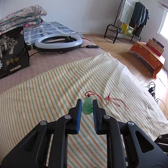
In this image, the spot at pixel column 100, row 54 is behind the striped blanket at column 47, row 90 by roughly 5.7 in.
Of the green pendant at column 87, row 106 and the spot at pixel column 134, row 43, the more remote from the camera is the spot at pixel column 134, row 43.
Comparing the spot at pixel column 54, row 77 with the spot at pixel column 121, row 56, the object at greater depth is the spot at pixel column 121, row 56.
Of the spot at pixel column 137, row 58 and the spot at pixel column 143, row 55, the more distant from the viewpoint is the spot at pixel column 137, row 58.
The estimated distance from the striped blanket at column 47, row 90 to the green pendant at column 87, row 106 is 4.9 in.
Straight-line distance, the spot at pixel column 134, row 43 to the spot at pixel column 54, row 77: 119.5 in.
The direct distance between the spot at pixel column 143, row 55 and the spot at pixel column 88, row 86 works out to 58.0 in.
